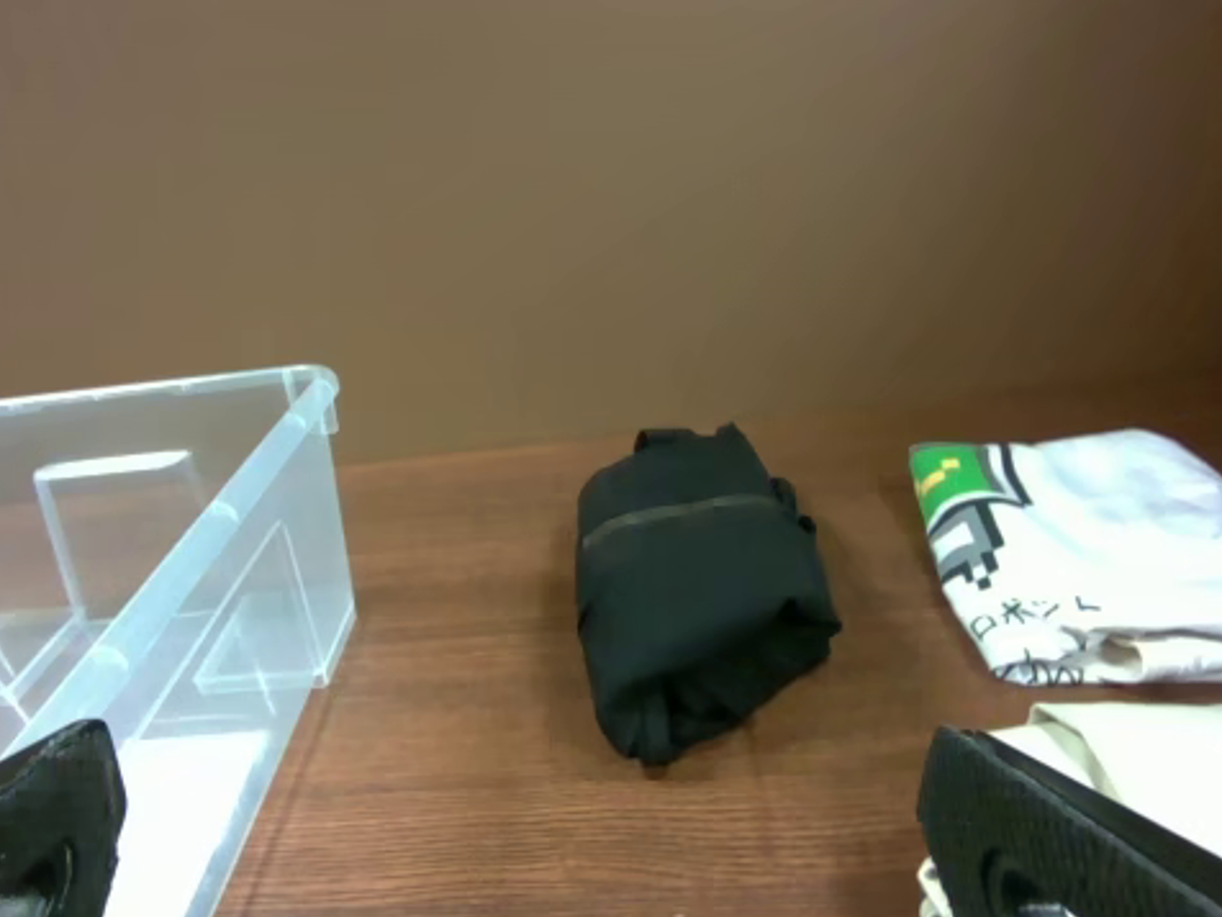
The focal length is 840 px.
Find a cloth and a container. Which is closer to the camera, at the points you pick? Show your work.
Cloth: at (707, 612), depth ≈ 32.1 cm
Container: at (62, 556), depth ≈ 46.7 cm
Compare the depths: 32.1 < 46.7
Closer to the camera: cloth
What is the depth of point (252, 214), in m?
0.564
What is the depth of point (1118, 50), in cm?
50.7
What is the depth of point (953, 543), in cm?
41.2
